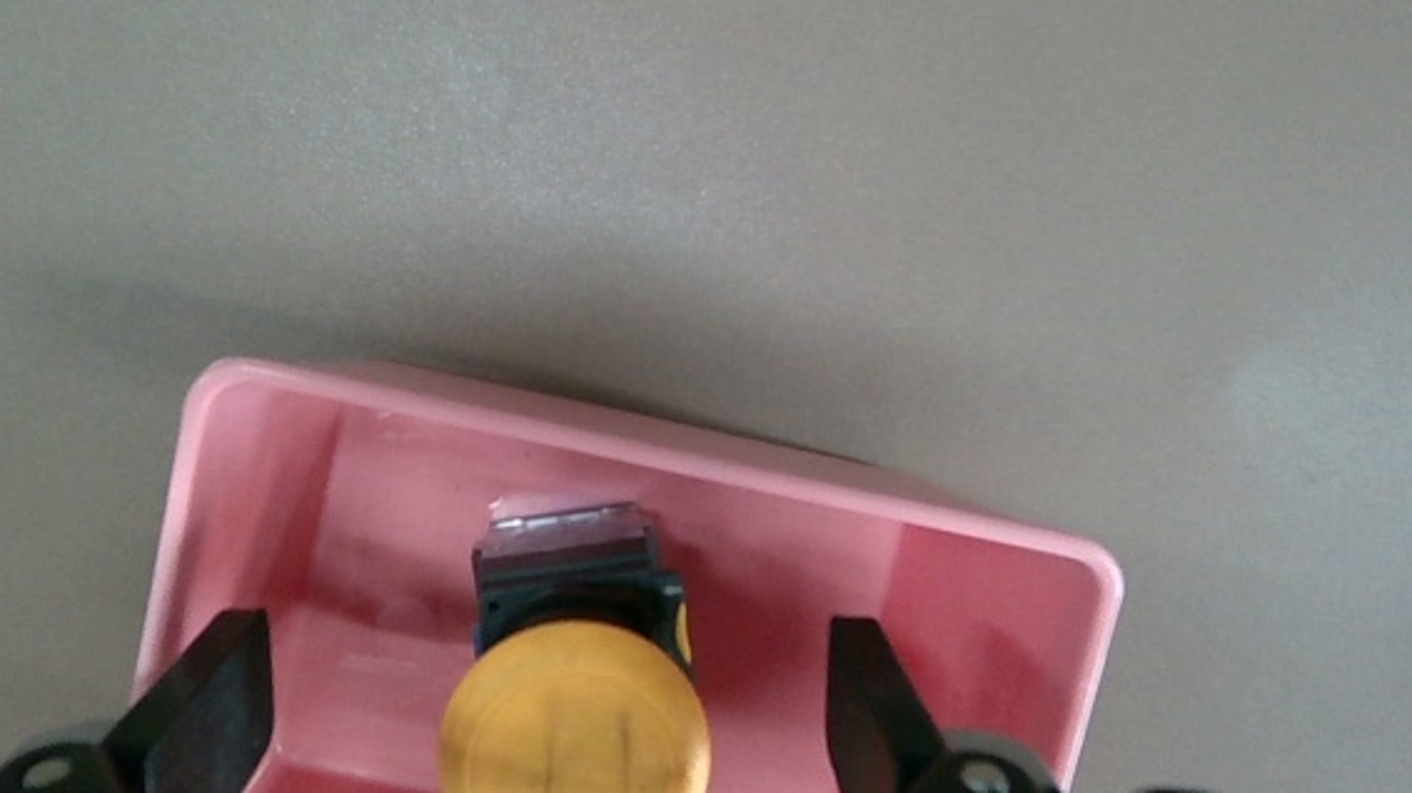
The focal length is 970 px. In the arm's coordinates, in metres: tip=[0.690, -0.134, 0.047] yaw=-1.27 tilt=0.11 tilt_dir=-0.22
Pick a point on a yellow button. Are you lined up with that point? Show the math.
Yellow button: at (575, 736)
Spot straight below the gripper: (559, 641)
Gap right in the picture: about 0.003 m
Gap up in the picture: about -0.001 m
Picture right, in the arm's axes = (cos(yaw), sin(yaw)) = (cos(-1.27), sin(-1.27)) = (0.296, -0.955)
Picture up, in the arm's axes = (-sin(yaw), cos(yaw)) = (0.955, 0.296)
Move = gap right * picture right + gap up * picture up = 0.003 * (0.296, -0.955) + (-0.001) * (0.955, 0.296) = (0.000, -0.003) m
New position = tip + move = (0.690, -0.134) + (0.000, -0.003) = (0.690, -0.137) m
Distance to move = sqrt(0.000^2 + (-0.003)^2) = 0.003 m
Lined up (within 0.02 m)? 0.003 < 0.02, so yes
